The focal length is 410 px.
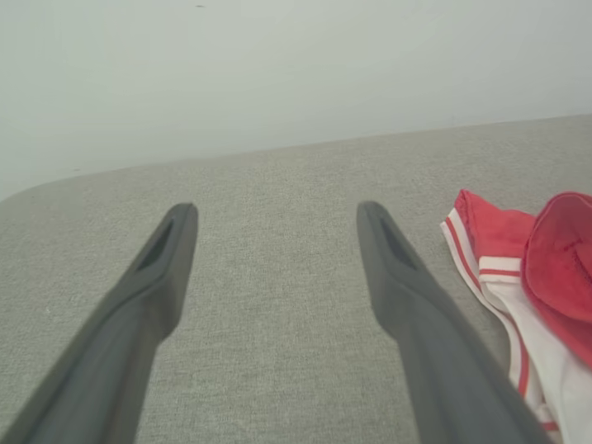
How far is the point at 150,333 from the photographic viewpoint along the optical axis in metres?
0.078

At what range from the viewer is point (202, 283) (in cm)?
29.5

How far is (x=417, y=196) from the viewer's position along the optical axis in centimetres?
35.3

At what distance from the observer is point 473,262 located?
25.9cm

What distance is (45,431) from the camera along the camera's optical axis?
5.6 centimetres

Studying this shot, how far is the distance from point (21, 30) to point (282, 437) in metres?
0.663

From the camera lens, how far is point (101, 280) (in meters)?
0.311

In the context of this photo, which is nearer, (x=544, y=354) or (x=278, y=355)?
(x=544, y=354)

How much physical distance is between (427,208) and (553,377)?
17.2cm

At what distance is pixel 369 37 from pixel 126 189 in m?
0.406

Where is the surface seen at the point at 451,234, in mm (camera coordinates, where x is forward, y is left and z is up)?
(274, -105, -8)

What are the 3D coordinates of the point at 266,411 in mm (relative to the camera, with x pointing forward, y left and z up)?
(218, 15, -99)

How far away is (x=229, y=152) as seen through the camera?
67.7 cm

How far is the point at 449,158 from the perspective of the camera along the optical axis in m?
0.407

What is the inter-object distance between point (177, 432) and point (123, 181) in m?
0.325

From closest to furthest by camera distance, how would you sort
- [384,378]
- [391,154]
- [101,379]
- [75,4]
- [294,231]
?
[101,379] < [384,378] < [294,231] < [391,154] < [75,4]

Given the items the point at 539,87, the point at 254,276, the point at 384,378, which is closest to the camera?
the point at 384,378

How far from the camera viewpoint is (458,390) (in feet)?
0.209

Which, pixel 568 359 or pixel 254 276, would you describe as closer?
pixel 568 359

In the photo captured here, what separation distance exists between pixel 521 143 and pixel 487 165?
7.1 cm

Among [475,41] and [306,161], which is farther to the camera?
[475,41]

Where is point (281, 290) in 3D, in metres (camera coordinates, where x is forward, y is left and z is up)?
(0.281, 0.010, -0.046)

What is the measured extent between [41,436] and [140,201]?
38.3 cm
